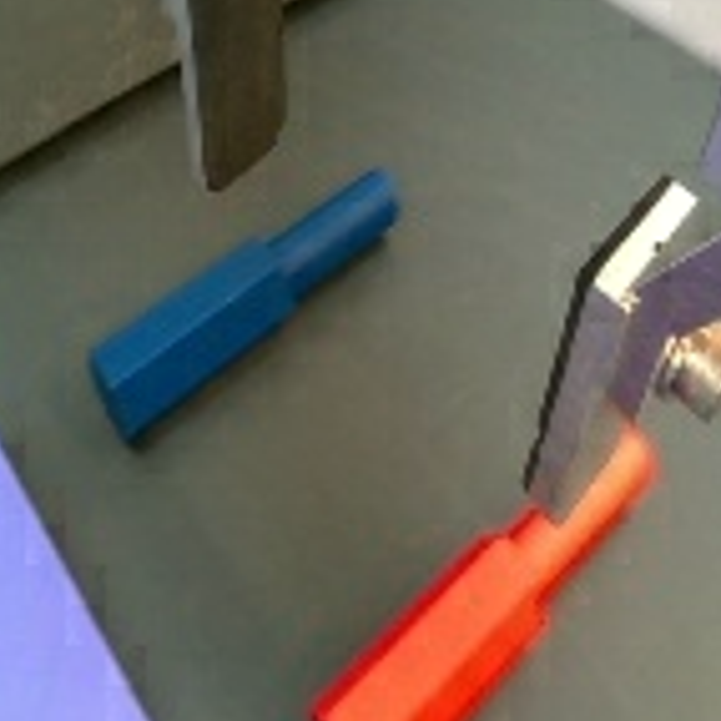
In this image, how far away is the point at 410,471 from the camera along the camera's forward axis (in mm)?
219

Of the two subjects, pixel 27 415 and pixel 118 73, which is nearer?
pixel 27 415

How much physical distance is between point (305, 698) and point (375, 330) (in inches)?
3.55

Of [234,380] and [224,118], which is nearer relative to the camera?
[224,118]

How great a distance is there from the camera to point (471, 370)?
236 millimetres

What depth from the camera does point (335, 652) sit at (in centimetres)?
19.1

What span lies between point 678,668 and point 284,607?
99 millimetres

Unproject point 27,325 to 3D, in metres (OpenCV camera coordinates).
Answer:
(-0.101, -0.008, 0.237)

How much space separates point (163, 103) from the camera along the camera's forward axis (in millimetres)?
290

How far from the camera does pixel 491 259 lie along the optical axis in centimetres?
25.9

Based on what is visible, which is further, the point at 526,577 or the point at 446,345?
the point at 446,345

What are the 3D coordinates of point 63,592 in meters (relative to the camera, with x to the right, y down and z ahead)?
(-0.053, 0.031, 0.138)

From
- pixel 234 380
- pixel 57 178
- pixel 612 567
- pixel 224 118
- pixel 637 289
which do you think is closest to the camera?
pixel 637 289

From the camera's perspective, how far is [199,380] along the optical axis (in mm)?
218

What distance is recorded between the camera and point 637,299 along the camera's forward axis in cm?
10.8

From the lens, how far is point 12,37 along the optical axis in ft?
0.85

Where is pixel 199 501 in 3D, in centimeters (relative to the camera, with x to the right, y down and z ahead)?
(-4.4, 2.9, 21.0)

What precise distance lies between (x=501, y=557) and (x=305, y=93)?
0.538ft

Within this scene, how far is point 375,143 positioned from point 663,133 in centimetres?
10.4

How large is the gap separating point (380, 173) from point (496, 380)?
2.40 inches

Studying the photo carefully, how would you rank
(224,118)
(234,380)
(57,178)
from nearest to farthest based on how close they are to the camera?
(224,118) → (234,380) → (57,178)

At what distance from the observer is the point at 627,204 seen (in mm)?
275

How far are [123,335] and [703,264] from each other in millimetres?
154
